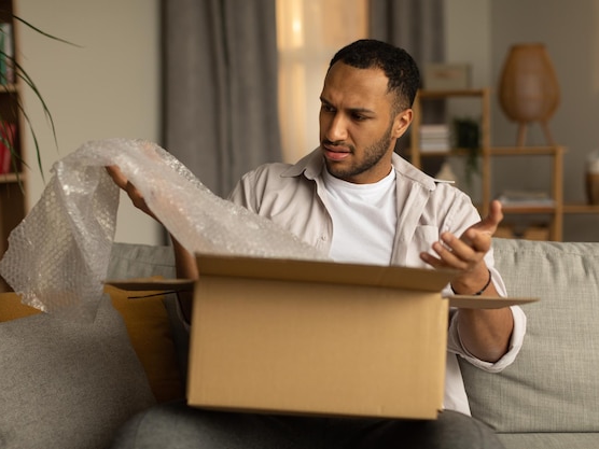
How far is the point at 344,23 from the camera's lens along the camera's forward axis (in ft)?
16.7

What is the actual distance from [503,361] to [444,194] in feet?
1.22

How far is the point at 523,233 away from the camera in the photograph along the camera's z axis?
4.83m

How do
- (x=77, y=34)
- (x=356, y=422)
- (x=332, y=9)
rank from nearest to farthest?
(x=356, y=422)
(x=77, y=34)
(x=332, y=9)

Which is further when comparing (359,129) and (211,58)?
(211,58)

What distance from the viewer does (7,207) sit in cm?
379

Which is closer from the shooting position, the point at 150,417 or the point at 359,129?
the point at 150,417

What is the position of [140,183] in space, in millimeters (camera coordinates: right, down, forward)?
(-255, -66, 1459)

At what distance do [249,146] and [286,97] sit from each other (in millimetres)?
439

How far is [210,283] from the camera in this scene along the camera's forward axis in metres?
1.34

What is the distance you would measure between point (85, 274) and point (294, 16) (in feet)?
12.0

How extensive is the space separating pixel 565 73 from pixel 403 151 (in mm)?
966

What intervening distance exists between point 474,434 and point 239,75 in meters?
3.47

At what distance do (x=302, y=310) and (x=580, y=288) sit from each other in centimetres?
88

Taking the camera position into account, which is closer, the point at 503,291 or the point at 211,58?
the point at 503,291

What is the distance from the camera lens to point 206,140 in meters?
4.59

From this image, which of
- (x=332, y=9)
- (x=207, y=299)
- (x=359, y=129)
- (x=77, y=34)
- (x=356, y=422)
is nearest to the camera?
(x=207, y=299)

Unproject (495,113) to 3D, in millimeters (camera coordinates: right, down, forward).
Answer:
(1152, -654, 5369)

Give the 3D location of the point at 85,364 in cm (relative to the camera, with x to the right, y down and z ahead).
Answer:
(-41, 27, 172)

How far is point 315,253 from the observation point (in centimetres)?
149

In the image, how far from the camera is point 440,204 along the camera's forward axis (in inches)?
74.2

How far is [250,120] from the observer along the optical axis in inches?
183

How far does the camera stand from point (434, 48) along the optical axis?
16.8 ft
